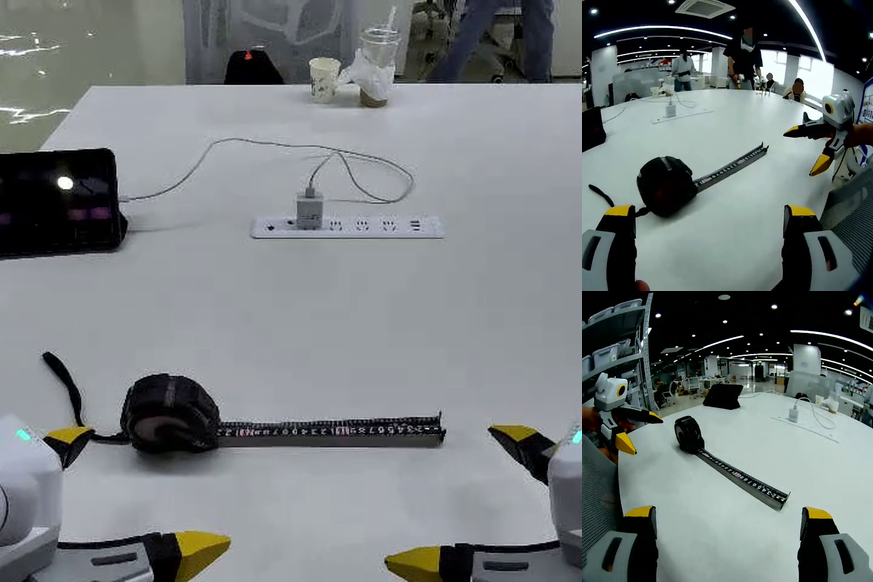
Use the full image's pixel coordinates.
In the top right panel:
(1) what depth is the case @ (665, 185) at
I need it in millimeters. Roughly is fine. Reply in plain English.
Solution: It's roughly 147 mm from the lens.
(2) what depth is the blade @ (731, 165) at
I need it in millimeters. Roughly is fine. Reply in plain English.
Solution: It's roughly 296 mm from the lens.
(3) what depth is the spot at (745, 230) at
I need it in millimeters. Roughly is fine. Reply in plain English.
Solution: It's roughly 177 mm from the lens.
(4) what depth is the spot at (653, 81) at
I need it in millimeters. Roughly is fine. Reply in plain English.
Solution: It's roughly 994 mm from the lens.
(5) what depth is the spot at (724, 67) at
I need it in millimeters. Roughly is fine. Reply in plain English.
Solution: It's roughly 5456 mm from the lens.
